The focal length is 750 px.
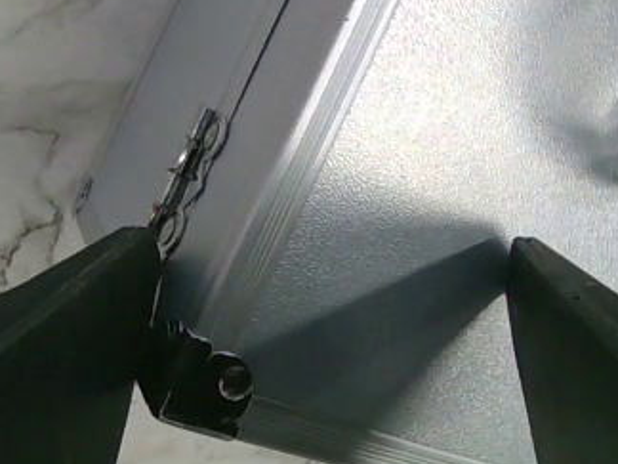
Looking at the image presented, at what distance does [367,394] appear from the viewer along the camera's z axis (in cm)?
14.6

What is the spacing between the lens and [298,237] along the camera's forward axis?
0.435 ft

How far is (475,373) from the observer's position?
0.15 metres

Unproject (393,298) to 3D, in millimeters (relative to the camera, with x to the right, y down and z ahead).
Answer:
(16, 12, 143)

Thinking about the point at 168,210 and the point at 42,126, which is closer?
the point at 168,210

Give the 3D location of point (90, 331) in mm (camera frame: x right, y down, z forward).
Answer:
(-34, 15, 120)

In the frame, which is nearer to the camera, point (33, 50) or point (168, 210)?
point (168, 210)

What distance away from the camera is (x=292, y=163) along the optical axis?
5.10 inches

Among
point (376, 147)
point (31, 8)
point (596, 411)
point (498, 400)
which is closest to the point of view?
point (596, 411)

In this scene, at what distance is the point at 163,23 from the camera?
267 millimetres

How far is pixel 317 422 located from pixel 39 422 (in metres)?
0.06

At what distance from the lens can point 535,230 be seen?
0.495 feet

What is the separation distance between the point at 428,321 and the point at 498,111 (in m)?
0.04

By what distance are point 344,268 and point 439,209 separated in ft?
0.07

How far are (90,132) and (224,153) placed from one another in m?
0.14

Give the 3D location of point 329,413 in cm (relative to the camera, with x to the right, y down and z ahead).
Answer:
(0.4, 3.4, 14.4)

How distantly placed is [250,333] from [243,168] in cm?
3.0

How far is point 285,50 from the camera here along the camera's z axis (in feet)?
0.47

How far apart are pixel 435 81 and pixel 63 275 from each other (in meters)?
0.07

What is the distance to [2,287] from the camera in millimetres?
271

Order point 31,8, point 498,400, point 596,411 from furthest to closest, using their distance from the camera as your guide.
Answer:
1. point 31,8
2. point 498,400
3. point 596,411

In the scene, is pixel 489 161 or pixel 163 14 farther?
pixel 163 14

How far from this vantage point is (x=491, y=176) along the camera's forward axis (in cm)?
14.4
